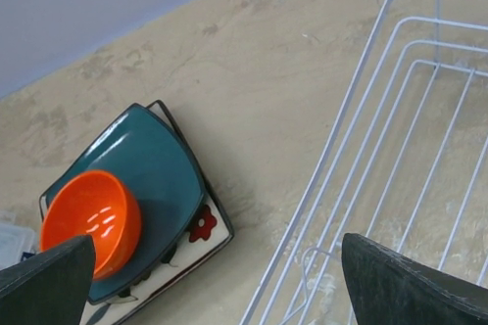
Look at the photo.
Toward the dark teal squarish plate at (166, 169), the glossy orange round bowl at (90, 218) must move in the image in this vertical direction: up.
direction to move the glossy orange round bowl at (90, 218) to reach the dark teal squarish plate at (166, 169), left or right: right
If the dark-rimmed square patterned plate at (195, 243) were picked up and set down at the glossy orange round bowl at (90, 218), it would have traveled across the image to the left.
